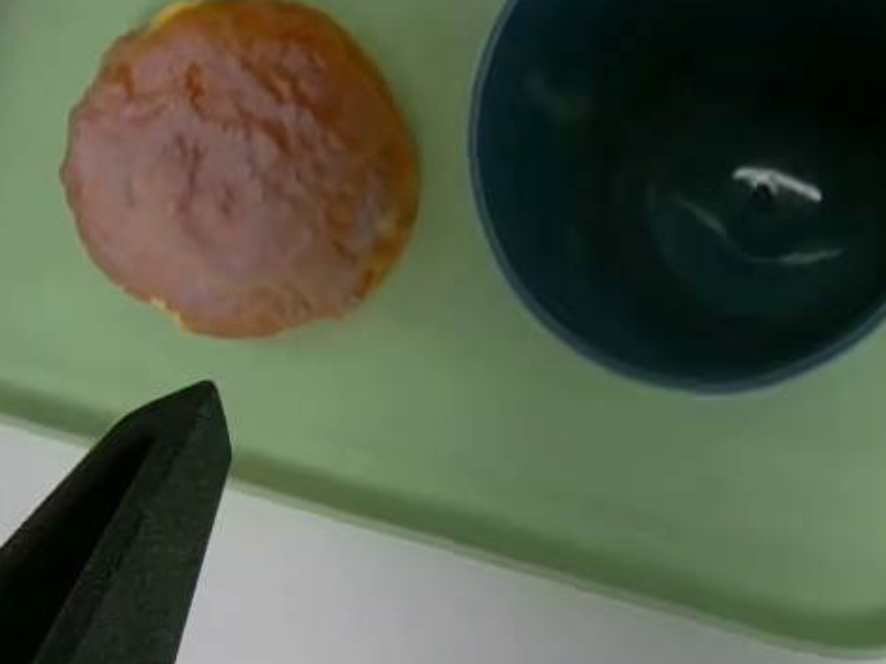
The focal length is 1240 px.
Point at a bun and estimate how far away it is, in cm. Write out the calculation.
Pixel: (238, 164)
Opposite edges: (70, 210), (407, 119)
Apparent span = sqrt((407 - 70)^2 + (210 - 119)^2) = 349 px
Real span ≈ 7.3 cm
Depth = focal length * real span / apparent span = 1240 * 7.3 / 349 = 25.9 cm
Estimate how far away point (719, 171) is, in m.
0.272
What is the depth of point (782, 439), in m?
0.279
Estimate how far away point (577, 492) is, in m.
0.291
